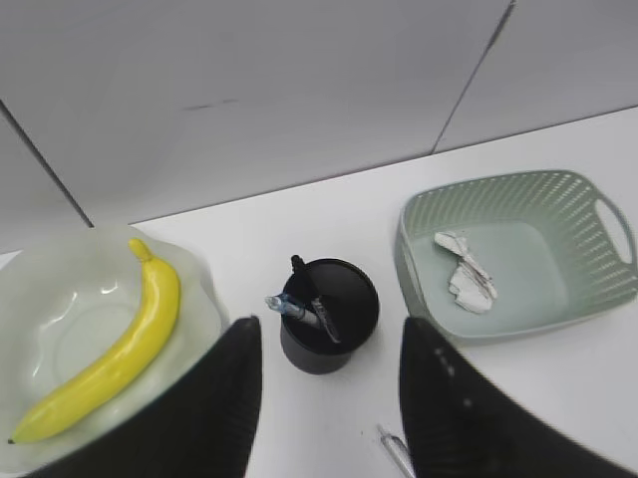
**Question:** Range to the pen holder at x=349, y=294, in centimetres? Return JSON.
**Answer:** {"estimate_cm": 42.6}

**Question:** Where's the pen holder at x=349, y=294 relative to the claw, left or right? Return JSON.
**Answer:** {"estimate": "right"}

